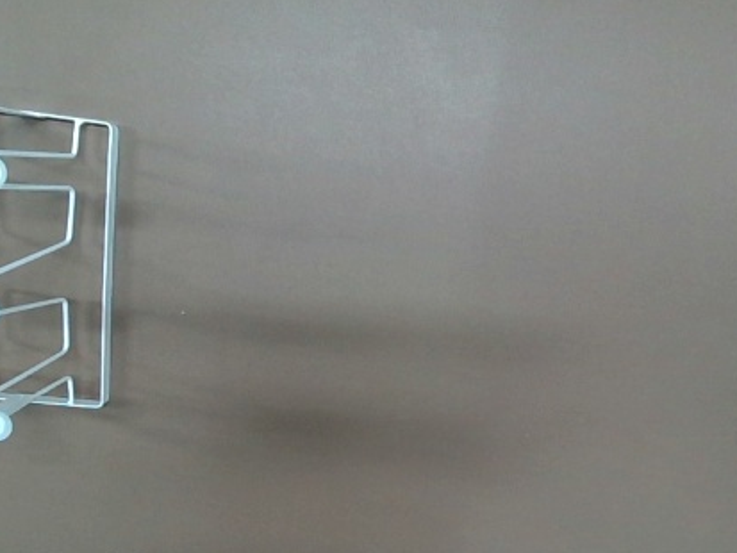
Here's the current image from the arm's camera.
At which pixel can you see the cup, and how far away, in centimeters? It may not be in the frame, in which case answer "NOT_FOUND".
NOT_FOUND
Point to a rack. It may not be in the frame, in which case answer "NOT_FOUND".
102,268
